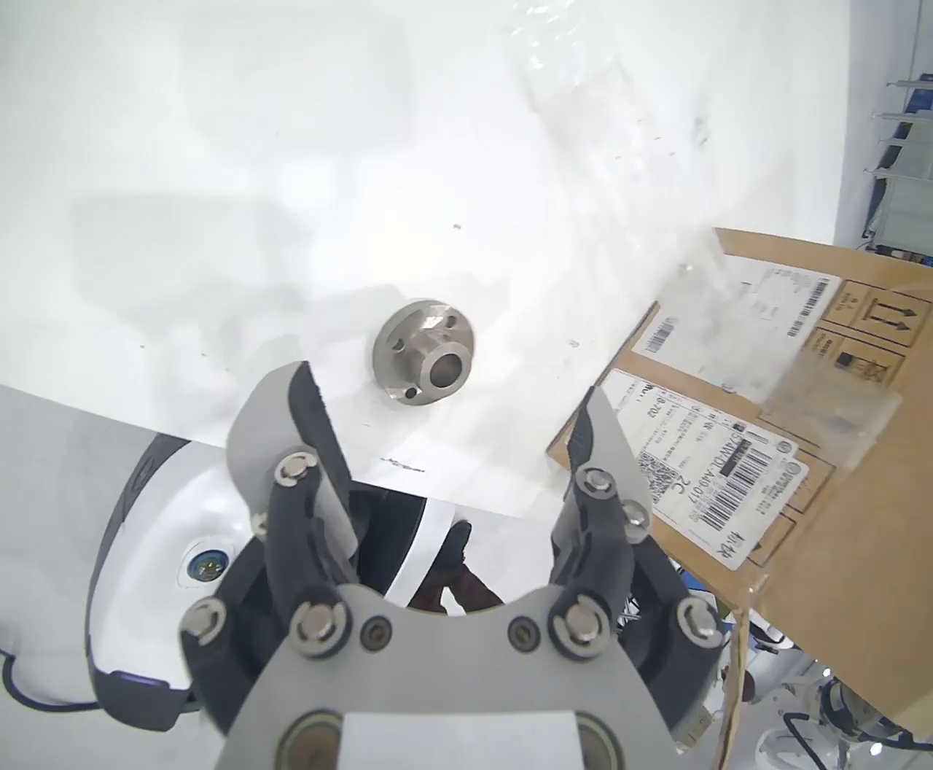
[INFO] the metal flange at pixel 422,363 width across (mm): 49
[INFO] the metal flange at pixel 422,363 observed depth (mm): 159
